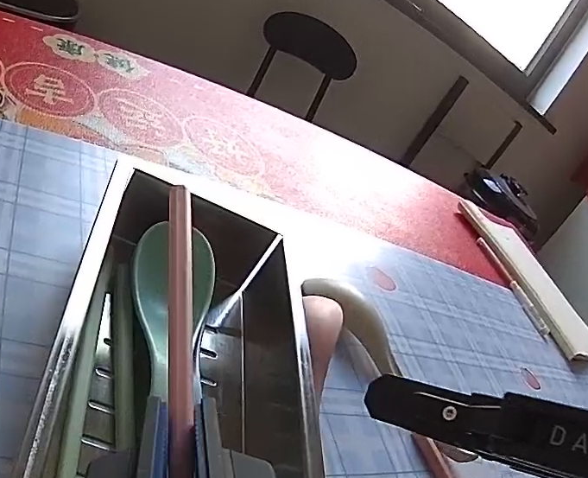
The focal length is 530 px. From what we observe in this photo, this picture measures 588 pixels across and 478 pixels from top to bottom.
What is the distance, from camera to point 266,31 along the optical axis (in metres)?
1.19

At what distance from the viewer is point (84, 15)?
3.427 ft

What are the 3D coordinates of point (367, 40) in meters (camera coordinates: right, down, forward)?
(0.213, -0.526, 1.352)

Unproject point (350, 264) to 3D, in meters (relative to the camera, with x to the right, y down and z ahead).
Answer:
(0.041, 0.018, 0.387)

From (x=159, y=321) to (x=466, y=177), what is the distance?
1.46 metres

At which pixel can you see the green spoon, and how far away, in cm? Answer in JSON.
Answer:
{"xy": [151, 274], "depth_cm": 22.0}

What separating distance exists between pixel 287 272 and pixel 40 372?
119mm

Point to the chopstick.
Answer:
[182, 392]

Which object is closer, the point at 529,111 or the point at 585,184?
the point at 529,111

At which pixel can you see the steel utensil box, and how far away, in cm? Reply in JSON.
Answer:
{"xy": [273, 358], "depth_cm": 21.8}

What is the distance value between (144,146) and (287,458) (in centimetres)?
24.4

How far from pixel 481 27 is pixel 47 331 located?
1778 millimetres

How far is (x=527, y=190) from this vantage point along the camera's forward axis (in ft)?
6.43

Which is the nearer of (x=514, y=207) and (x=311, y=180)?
(x=311, y=180)

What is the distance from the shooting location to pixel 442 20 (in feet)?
4.95

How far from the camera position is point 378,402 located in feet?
0.66

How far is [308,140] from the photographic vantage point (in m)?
0.55

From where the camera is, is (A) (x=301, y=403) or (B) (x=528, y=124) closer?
(A) (x=301, y=403)

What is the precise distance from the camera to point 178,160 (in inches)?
14.18

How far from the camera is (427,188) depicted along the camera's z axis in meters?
0.69
